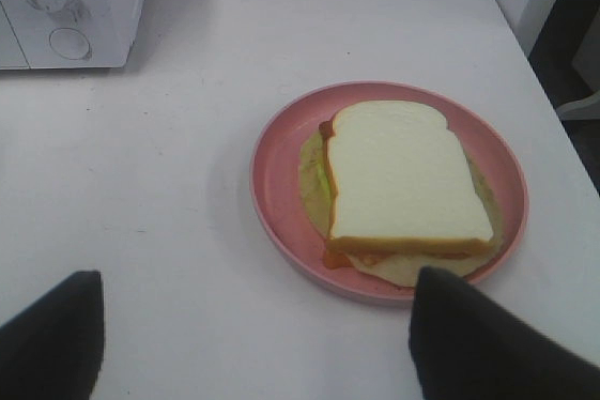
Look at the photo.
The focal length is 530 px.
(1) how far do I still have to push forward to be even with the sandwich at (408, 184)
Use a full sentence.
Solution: Only counting the approach direction, the sandwich at (408, 184) is forward of the fingertip plane by 9.3 inches.
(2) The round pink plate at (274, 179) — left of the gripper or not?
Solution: No.
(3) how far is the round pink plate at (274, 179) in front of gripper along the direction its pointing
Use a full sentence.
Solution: The remaining forward travel before the fingers are even with the round pink plate at (274, 179) is 11.4 inches.
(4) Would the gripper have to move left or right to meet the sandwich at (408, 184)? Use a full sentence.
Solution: Relative to the gripper, the sandwich at (408, 184) is on the right.
